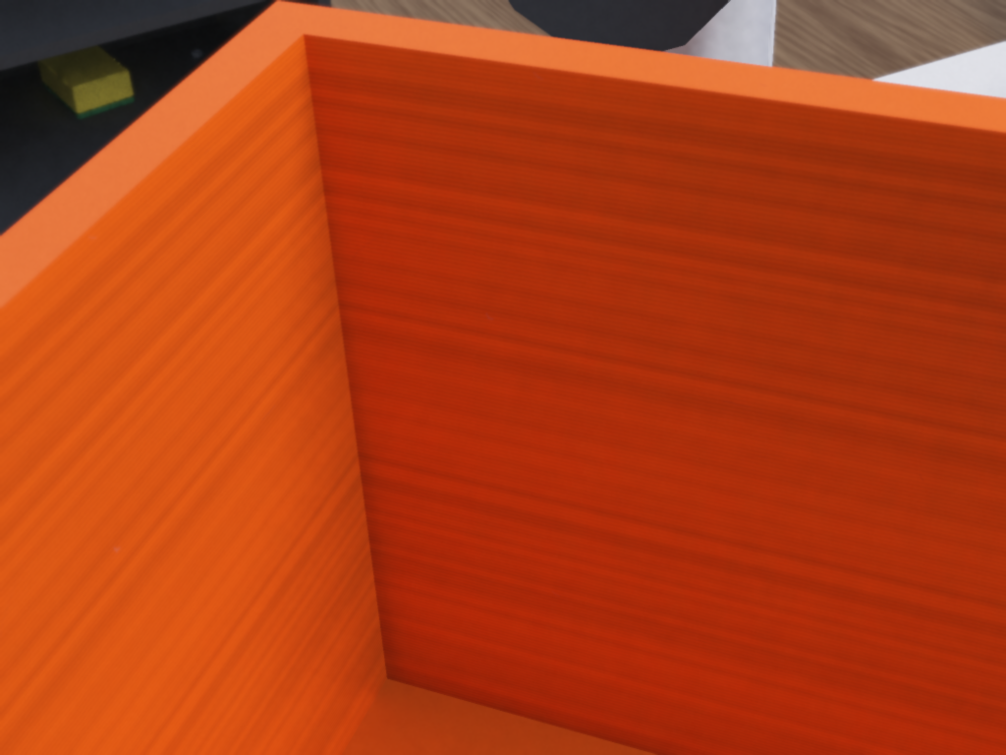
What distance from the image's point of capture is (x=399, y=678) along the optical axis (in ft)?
0.875

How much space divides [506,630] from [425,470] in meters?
0.032

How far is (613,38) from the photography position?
0.943ft

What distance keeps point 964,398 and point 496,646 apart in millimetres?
92

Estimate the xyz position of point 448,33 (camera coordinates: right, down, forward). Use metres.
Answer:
(-0.007, -0.042, 0.195)

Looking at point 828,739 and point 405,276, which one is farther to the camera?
point 828,739

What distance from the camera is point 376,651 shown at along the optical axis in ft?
0.857

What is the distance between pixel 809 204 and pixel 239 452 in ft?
0.253

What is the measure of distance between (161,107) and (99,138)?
4.889 ft

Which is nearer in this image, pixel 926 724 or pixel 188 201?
pixel 188 201

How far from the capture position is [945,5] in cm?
218.8

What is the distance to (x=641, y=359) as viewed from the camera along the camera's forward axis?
20.7 cm

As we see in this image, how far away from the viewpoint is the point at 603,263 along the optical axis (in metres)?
0.200

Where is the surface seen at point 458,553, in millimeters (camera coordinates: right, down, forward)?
(-7, 27, 243)

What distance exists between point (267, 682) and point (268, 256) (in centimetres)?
6.3

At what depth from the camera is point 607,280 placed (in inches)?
7.94

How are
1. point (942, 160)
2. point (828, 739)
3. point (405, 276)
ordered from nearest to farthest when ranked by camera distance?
point (942, 160) → point (405, 276) → point (828, 739)

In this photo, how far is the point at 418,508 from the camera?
24.0 centimetres

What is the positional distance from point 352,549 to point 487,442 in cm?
3.2

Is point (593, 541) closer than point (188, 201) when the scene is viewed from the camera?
No

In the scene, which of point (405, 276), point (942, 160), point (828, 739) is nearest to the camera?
point (942, 160)

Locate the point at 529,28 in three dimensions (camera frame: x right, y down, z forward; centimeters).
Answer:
(3.6, -47.9, 218.9)

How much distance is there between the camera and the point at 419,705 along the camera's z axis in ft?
0.863
